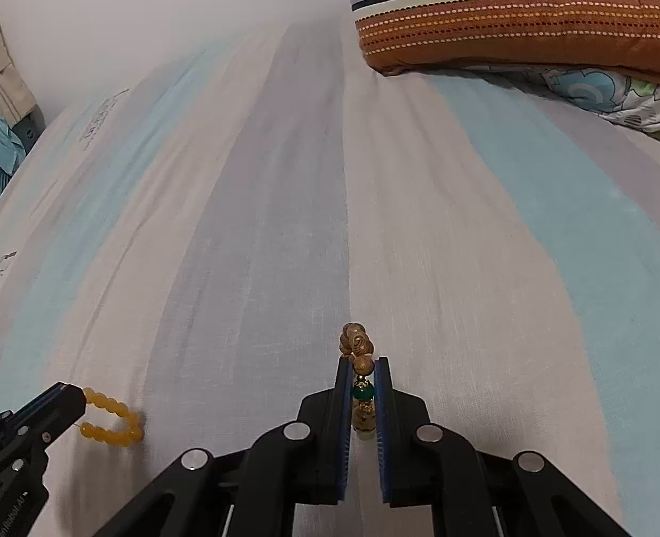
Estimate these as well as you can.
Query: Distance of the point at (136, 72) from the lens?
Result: 79.6 cm, roughly.
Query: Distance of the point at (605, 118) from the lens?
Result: 34.0 cm, roughly.
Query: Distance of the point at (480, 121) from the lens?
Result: 34.8 cm, roughly.
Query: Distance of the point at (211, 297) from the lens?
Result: 23.7 cm, roughly.
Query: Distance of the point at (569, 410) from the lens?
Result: 13.5 cm, roughly.
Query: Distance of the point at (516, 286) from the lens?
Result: 19.4 cm, roughly.
